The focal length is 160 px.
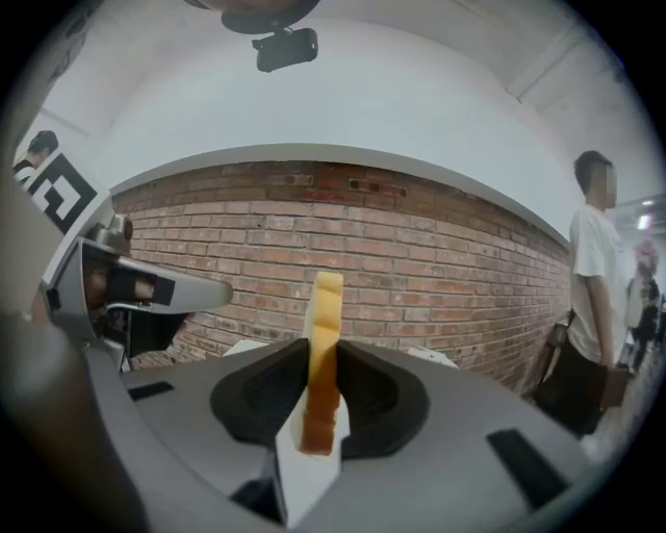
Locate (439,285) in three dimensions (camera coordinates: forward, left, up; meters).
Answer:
(0.529, -0.421, -0.079)

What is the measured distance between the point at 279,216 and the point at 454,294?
73.6cm

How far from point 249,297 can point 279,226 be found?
276mm

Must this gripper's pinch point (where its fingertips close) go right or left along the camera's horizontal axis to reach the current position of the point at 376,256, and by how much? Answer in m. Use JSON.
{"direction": "right", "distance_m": 0.167}

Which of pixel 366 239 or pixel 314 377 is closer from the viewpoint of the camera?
pixel 314 377

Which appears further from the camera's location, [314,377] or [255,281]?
[255,281]

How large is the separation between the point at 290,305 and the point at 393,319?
370mm

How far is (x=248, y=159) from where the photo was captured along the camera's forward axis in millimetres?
467

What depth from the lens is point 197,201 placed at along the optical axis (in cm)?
52.3

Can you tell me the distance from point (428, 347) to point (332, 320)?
640 millimetres

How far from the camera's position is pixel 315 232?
52.9 centimetres

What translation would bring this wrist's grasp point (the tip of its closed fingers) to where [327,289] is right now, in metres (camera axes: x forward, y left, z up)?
(0.010, -0.005, 0.034)

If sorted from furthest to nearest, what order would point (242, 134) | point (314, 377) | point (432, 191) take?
point (432, 191), point (242, 134), point (314, 377)

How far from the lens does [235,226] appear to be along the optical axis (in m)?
0.526

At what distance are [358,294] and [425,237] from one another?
326mm

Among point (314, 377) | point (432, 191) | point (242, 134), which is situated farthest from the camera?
point (432, 191)

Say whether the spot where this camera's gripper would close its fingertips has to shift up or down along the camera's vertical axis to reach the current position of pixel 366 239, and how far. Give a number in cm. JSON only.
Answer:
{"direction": "up", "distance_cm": 13.9}

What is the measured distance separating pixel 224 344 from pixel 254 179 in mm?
658

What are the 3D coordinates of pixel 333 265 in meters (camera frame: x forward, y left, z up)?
(0.528, -0.012, -0.003)

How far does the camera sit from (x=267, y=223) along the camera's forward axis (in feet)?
1.731

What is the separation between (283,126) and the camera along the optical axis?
392 mm

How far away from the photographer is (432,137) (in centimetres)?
39.6

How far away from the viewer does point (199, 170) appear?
52.0 cm

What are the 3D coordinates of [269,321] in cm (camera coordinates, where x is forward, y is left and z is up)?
(52.6, 21.8, -20.1)

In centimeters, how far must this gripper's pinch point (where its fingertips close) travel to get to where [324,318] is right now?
1.5

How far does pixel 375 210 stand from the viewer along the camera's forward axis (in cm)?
53.0

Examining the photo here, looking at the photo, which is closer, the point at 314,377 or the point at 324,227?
the point at 314,377
